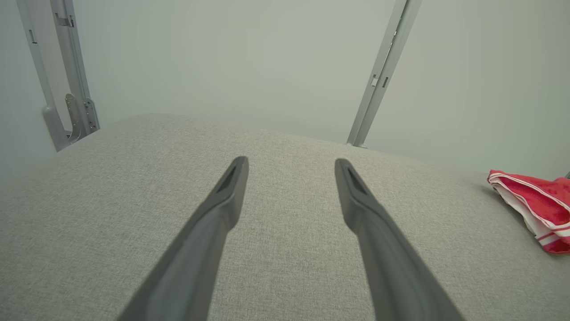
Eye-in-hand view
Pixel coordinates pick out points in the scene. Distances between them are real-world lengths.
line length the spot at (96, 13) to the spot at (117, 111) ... 26.4 cm
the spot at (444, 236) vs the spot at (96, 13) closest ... The spot at (444, 236)
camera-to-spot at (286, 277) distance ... 20.5 cm
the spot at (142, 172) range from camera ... 28.7 cm
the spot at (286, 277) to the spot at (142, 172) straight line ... 22.7 cm
